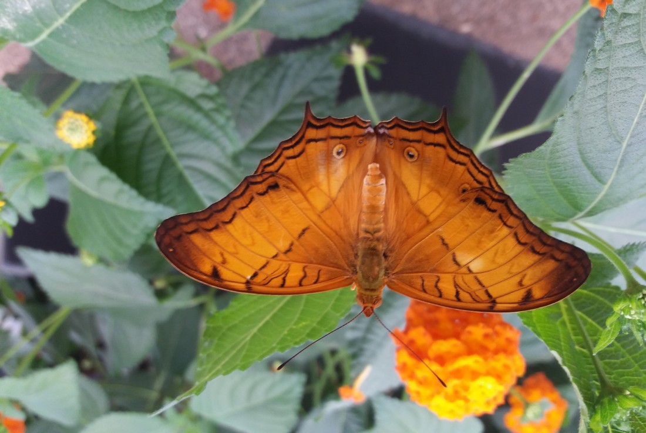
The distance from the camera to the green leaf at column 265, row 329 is 141 millimeters.
